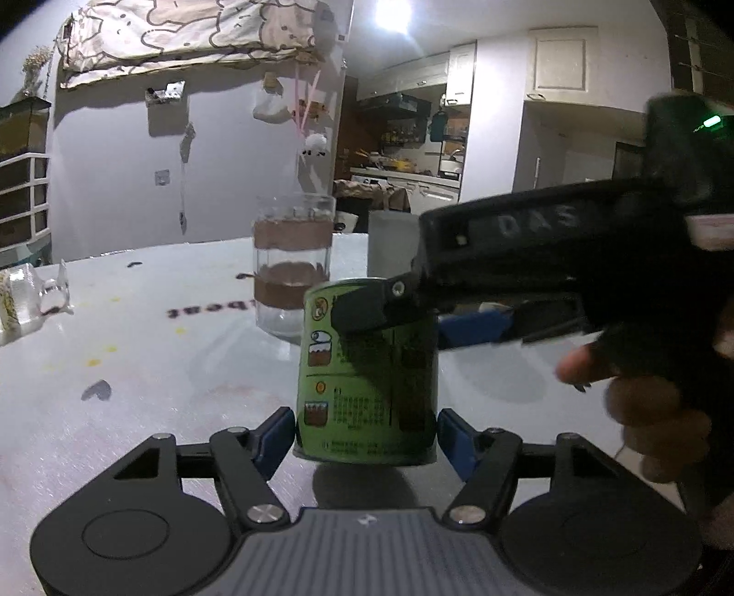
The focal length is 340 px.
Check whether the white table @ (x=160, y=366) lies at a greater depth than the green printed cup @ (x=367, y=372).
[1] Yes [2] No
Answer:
[1] Yes
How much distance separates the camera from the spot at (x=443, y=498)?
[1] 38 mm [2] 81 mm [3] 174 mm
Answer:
[3] 174 mm
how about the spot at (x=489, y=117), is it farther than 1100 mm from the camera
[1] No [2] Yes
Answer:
[2] Yes
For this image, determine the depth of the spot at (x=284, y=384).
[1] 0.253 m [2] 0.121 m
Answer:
[1] 0.253 m
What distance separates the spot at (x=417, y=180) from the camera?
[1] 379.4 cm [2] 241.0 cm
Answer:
[2] 241.0 cm
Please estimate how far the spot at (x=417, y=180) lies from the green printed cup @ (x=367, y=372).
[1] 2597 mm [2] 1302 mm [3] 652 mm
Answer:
[1] 2597 mm
